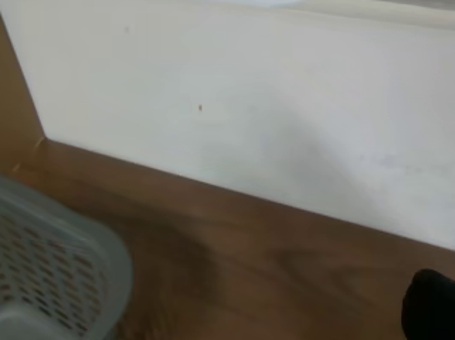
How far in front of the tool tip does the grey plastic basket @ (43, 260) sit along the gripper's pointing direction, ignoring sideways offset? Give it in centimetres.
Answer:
31.9 centimetres
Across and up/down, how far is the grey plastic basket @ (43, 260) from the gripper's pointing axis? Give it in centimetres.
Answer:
left by 15.4 centimetres, down by 27.6 centimetres
